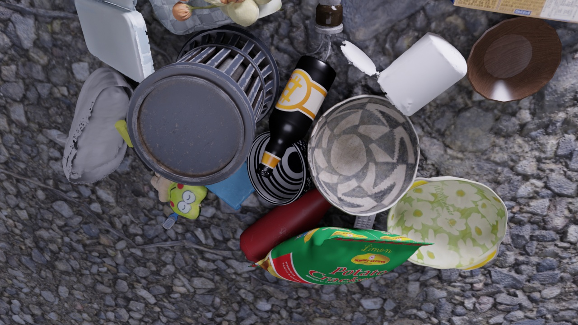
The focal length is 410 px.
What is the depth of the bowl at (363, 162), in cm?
63.8
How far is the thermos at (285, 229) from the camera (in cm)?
74.0
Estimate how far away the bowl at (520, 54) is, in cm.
56.6
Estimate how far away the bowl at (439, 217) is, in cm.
70.0
